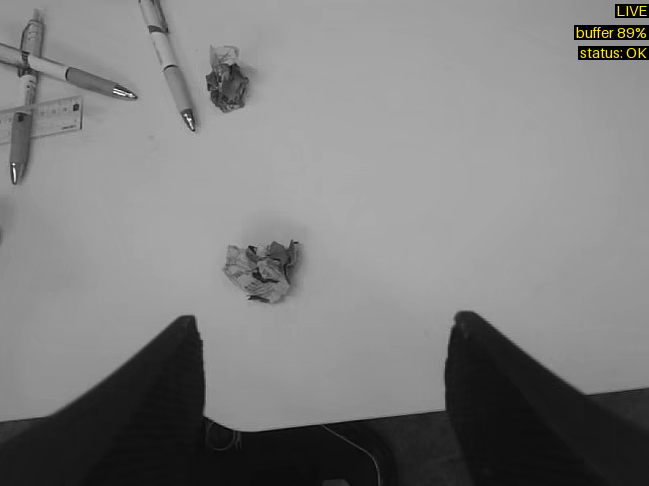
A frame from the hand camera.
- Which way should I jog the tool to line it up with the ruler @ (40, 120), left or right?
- Left
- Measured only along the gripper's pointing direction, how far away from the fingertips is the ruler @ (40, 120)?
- 11.7 inches
